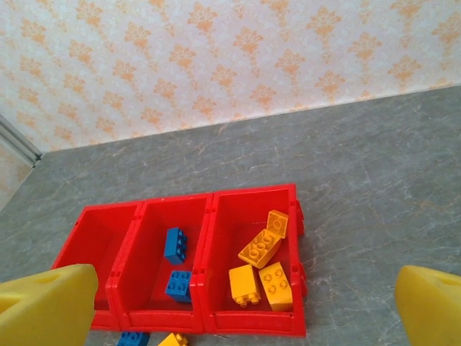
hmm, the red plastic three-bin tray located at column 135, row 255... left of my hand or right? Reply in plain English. To line up with the red plastic three-bin tray, the gripper must shift left.
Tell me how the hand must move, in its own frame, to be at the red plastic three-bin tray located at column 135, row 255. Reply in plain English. The fingertips will meet the red plastic three-bin tray located at column 135, row 255 after a gripper-frame move of 6.2 inches left, 8.8 inches down and 10.0 inches forward.
